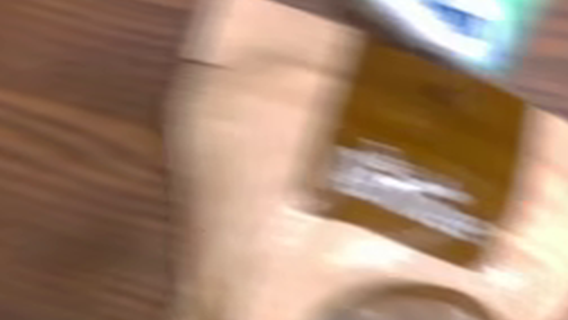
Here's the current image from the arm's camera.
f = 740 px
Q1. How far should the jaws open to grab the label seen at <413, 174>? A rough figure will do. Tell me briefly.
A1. roughly 2 inches

